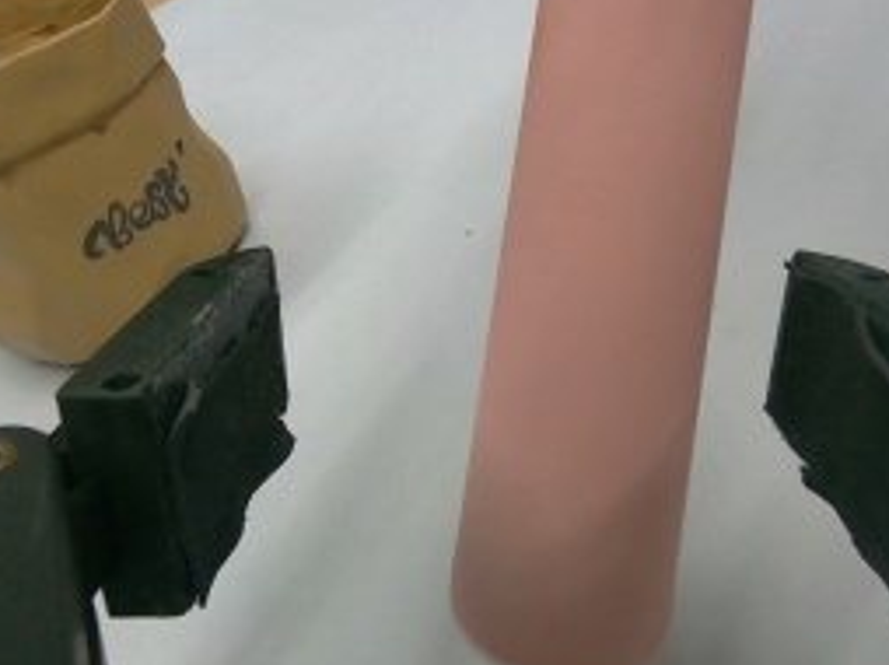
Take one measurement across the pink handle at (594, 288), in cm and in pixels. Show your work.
Real size ≈ 2.9 cm
Edges: (499, 276), (711, 304)
Size in the image = √((711 − 499)² + (304 − 276)²) = 214 px
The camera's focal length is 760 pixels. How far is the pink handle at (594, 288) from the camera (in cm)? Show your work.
Depth = focal length × real size / size in the image = 760 × 2.9 / 214 = 10.3 cm
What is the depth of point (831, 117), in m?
0.222
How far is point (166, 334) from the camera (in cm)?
8.5
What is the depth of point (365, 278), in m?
0.213
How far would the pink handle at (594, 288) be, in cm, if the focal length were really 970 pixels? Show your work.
Depth = focal length × real size / size in the image = 970 × 2.9 / 214 = 13.1 cm
